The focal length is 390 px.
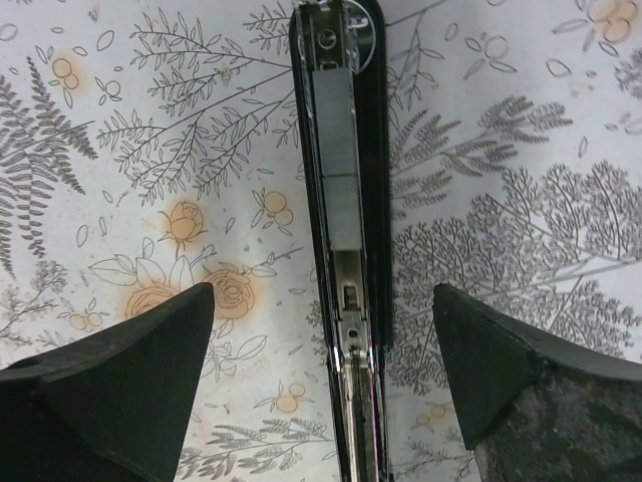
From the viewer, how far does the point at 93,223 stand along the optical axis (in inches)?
7.44

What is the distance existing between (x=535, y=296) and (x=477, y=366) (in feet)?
0.28

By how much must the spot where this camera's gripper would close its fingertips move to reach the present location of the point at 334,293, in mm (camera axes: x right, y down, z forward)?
(5, 0, 2)

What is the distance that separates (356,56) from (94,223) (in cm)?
14.4

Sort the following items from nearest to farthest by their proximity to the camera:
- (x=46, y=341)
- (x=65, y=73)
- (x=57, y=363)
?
(x=57, y=363) → (x=65, y=73) → (x=46, y=341)

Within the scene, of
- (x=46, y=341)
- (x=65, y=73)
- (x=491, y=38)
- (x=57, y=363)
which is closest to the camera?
(x=57, y=363)

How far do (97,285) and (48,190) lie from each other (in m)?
0.05

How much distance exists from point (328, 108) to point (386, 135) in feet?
0.12

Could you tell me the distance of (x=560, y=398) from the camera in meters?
0.07

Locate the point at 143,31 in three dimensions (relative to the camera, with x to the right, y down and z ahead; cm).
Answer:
(-7.5, -8.8, 16.0)

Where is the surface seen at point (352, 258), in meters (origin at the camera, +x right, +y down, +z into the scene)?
(0.010, 0.005, 0.147)

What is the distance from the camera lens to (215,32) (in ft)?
0.52

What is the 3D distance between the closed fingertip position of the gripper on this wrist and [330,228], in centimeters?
2.6

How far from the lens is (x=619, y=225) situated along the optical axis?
15.8cm

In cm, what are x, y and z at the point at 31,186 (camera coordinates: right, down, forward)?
(-14.2, -2.9, 18.8)

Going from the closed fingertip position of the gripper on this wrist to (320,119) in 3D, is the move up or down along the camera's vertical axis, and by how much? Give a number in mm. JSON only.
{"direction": "up", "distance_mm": 61}

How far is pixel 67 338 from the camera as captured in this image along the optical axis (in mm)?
212

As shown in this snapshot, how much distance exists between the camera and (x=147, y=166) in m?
0.18

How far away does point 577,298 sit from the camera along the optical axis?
0.17 meters

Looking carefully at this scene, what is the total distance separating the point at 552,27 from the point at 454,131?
0.158ft

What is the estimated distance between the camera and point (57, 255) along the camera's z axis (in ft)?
0.65

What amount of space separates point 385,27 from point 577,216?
0.11 meters

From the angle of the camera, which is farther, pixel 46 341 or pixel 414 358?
pixel 46 341

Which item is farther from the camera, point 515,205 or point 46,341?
point 46,341

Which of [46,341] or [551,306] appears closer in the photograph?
[551,306]

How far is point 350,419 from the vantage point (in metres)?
0.17

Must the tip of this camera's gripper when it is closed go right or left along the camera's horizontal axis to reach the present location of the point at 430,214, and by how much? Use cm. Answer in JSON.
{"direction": "right", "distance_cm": 4.6}
